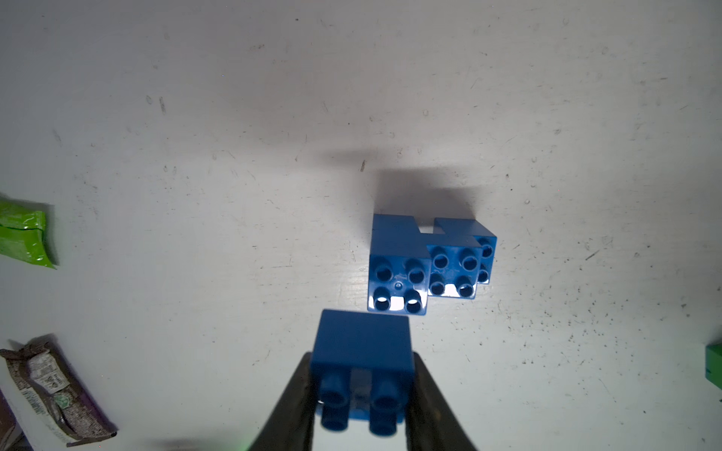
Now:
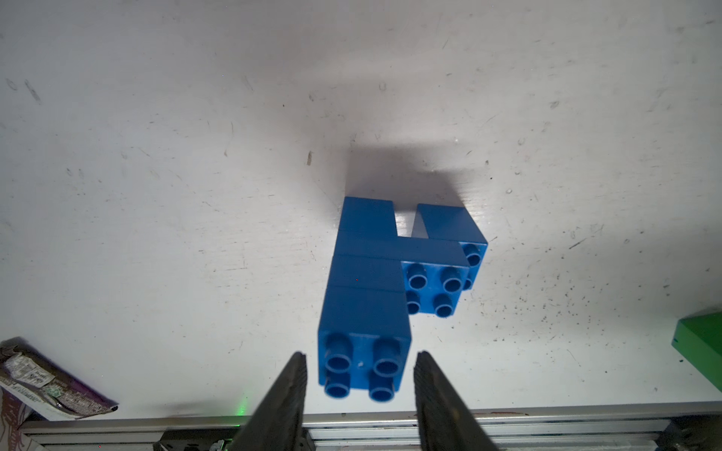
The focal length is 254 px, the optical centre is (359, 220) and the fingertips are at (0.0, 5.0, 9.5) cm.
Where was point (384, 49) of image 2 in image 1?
[428, 87]
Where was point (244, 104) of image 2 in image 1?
[318, 121]
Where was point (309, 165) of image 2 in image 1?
[362, 172]
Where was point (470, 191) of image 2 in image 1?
[494, 201]
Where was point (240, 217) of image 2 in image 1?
[296, 215]
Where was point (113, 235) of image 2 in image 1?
[181, 227]
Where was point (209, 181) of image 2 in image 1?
[277, 181]
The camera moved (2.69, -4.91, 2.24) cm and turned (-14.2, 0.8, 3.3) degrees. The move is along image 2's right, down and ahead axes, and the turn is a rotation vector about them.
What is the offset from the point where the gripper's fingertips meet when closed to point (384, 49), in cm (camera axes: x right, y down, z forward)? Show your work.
Match in image 1: (428, 87)
Lens distortion: small
Corrected for the turn = (428, 87) rotated by (14.2, -0.8, -3.3) degrees = (426, -11)
Shift in y = -11 - 49 = -60 px
Pixels from centre = -11 - 220 = -231 px
Depth = (focal length * move down - pixels from centre * move ahead) / shift = (254 * (-4.91) - (-231) * 2.24) / (-60) = (-1247.14 - (-517.44)) / (-60) = -729.7 / (-60) = 12.2 cm
Right of the camera: about 1.2 cm
Down from the camera: about -7.7 cm
Offset = (right, down, depth) - fingertips = (1.2, -7.7, 12.2) - (0.0, 5.0, 9.5) = (1.2, -12.7, 2.7) cm
Would the fingertips close on that exact spot? no
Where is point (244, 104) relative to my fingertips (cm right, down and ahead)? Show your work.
Match in image 1: (318, 121)
Lens distortion: small
Corrected for the turn = (318, 121) rotated by (14.2, -0.8, -3.3) degrees = (300, 42)
Shift in y = 42 - 104 = -62 px
Pixels from centre = 42 - 220 = -178 px
Depth = (focal length * move down - pixels from centre * move ahead) / shift = (254 * (-4.91) - (-178) * 2.24) / (-62) = (-1247.14 - (-398.72)) / (-62) = -848.42 / (-62) = 13.7 cm
Right of the camera: about -6.2 cm
Down from the camera: about -5.9 cm
Offset = (right, down, depth) - fingertips = (-6.2, -5.9, 13.7) - (0.0, 5.0, 9.5) = (-6.2, -10.9, 4.2) cm
Would the fingertips close on that exact spot? no
